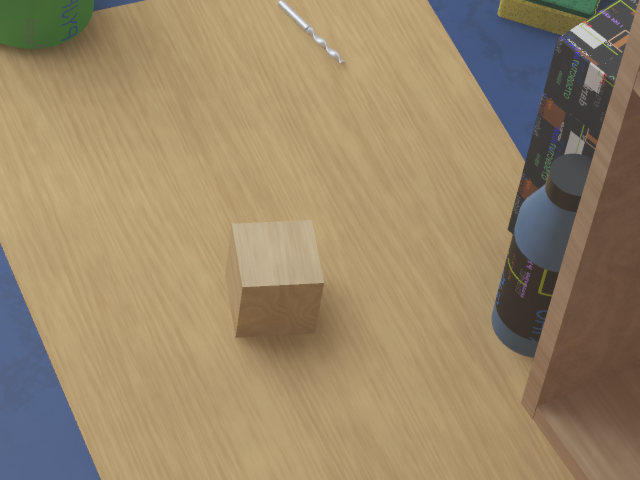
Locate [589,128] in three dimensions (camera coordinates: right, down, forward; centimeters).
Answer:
(14.7, -6.1, 132.6)

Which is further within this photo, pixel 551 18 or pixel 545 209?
pixel 551 18

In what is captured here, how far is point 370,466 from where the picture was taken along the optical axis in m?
1.312

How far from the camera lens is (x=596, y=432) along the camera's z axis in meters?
1.328

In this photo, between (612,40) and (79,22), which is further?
(79,22)

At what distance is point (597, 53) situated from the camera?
1.303 metres

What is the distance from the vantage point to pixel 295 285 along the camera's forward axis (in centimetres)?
132.9

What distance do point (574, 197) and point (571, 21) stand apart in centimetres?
27.3

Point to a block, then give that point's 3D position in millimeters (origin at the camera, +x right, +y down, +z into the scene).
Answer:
(274,278), at (-25, 21, 1330)

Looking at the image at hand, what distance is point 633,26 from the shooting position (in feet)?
3.688

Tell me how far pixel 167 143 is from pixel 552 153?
23.6 cm

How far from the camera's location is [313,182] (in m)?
1.438

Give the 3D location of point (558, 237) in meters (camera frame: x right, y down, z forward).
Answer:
(0.127, -0.001, 1.300)

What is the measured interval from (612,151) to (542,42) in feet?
1.211

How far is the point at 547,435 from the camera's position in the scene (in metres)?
1.334

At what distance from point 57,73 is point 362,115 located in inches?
7.32

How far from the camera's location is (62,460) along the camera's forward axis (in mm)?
1293
